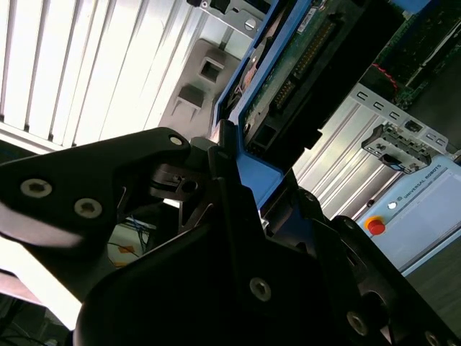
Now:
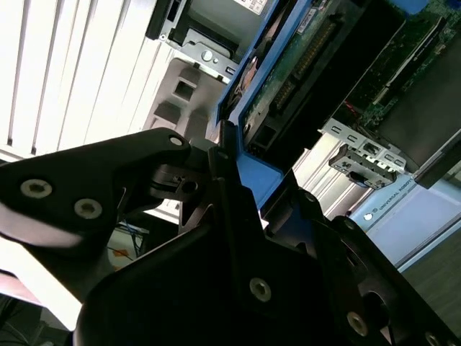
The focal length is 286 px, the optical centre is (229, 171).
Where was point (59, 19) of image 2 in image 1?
out of view
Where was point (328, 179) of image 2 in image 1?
[352, 165]
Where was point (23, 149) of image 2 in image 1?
[40, 135]
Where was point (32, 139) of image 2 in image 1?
[49, 125]
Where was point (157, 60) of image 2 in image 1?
[181, 41]
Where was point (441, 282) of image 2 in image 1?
[448, 279]
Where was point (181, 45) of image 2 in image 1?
[223, 12]
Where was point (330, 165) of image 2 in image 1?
[363, 147]
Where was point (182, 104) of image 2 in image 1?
[206, 88]
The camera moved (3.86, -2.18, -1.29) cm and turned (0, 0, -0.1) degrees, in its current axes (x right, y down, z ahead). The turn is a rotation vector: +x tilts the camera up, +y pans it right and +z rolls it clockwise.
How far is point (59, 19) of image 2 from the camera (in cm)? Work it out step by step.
Match in image 1: out of view, so can't triangulate
Estimated depth ≈ 39.6 cm
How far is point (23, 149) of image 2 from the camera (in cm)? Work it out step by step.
Match in image 1: (40, 135)
Lens distortion: small
Corrected for the turn = (40, 135) rotated by (0, 0, 0.1) degrees = (40, 135)
Shift in x = 40 - 23 = 17 px
Pixels from centre = 40 - 229 = -189 px
Depth = (focal length × move right - pixels from centre × move ahead) / shift = (286 × 3.86 - (-189) × (-1.29)) / 17 = (1103.96 - 243.81) / 17 = 860.15 / 17 = 50.6 cm
